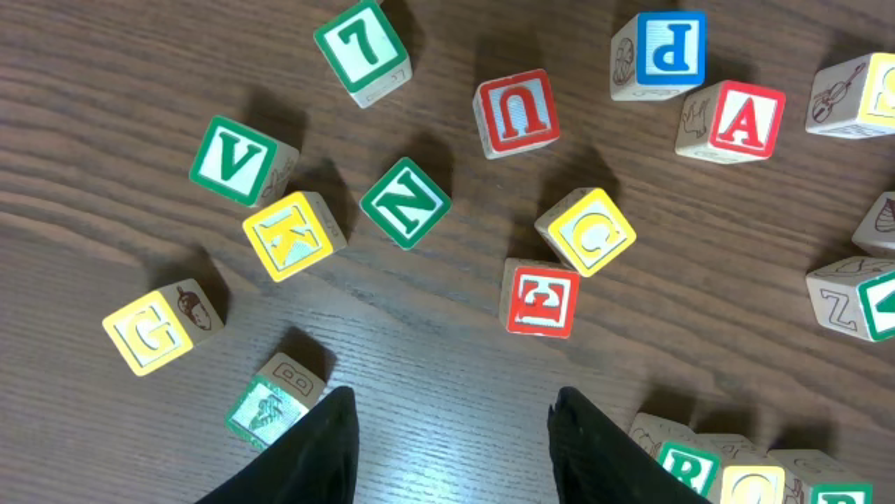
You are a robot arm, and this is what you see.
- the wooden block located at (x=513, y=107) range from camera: 19.1 centimeters.
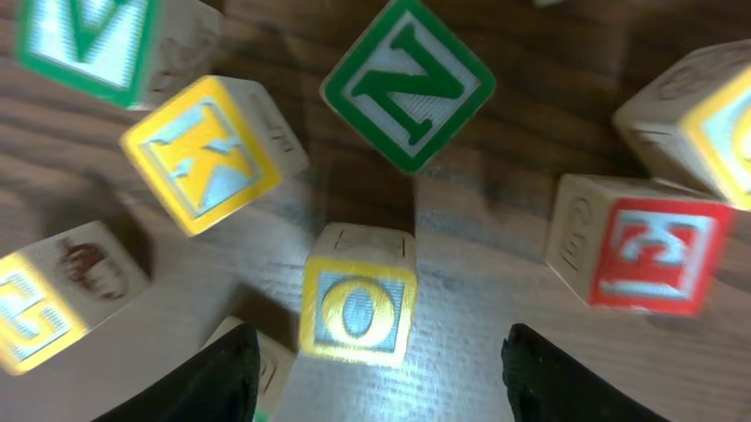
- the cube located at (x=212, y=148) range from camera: 9.2 centimeters.
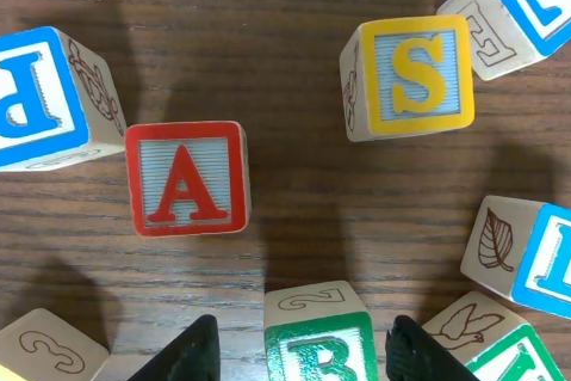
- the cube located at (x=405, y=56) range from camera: 10.2 centimeters.
